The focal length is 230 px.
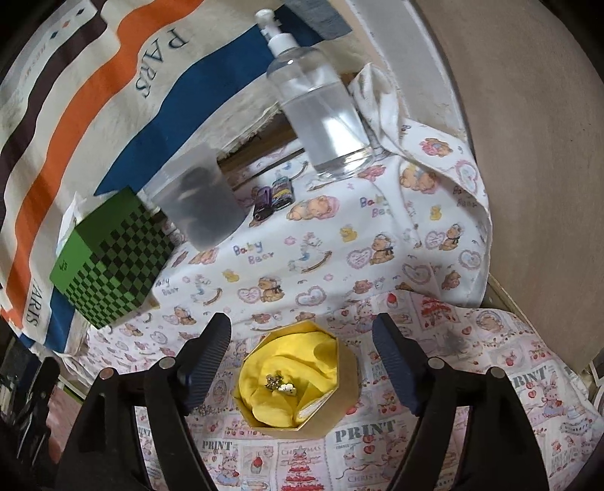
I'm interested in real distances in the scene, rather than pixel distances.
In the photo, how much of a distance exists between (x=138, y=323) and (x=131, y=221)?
163 millimetres

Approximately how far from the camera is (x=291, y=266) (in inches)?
9.62

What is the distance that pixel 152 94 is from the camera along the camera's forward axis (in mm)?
202

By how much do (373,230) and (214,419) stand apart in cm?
29.6

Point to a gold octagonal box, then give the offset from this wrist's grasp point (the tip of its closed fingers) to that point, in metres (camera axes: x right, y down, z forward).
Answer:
(345, 382), offset (0.036, 0.071, 0.043)

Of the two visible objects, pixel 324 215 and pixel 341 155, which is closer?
pixel 324 215

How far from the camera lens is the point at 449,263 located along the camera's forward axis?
257mm

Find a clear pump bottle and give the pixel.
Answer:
(321, 110)

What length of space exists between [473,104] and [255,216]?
0.25 meters

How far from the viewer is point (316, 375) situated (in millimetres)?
205

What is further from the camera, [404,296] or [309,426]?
[404,296]

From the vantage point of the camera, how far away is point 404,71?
197 millimetres

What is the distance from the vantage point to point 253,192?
1.016 ft

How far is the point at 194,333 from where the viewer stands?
30.5 cm

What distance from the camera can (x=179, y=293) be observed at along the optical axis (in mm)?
260

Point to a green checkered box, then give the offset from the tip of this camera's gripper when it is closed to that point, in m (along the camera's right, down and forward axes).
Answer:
(113, 261), offset (-0.233, -0.028, 0.087)

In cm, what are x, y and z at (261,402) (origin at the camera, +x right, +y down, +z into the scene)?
(-3.8, 13.8, 18.1)

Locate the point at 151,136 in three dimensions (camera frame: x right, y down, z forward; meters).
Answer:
(-0.211, -0.165, 0.242)

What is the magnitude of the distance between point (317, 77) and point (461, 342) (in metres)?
0.30

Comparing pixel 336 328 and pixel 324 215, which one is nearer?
pixel 324 215

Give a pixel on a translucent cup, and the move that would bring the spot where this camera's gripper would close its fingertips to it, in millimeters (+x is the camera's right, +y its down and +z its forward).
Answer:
(200, 204), offset (-110, -90, 98)
